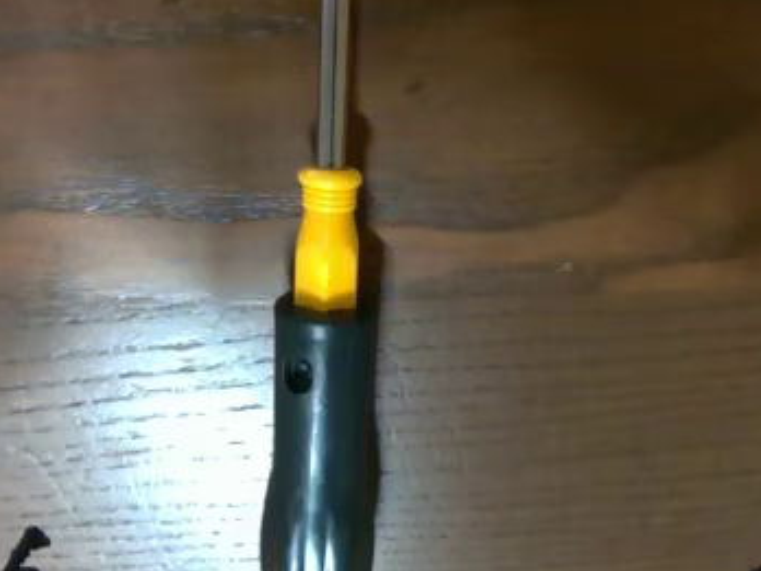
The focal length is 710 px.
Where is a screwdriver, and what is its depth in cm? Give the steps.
Location: (322, 491)
Opposite edges: (275, 310), (369, 314)
Span in pixels = √((369 − 275)² + (314 − 310)²) = 94 px
Real span ≈ 1.6 cm
Depth = focal length × real span / span in pixels = 710 × 1.6 / 94 = 12.1 cm
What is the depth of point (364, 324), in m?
0.124
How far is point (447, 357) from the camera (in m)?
0.142
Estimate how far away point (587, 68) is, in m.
0.120
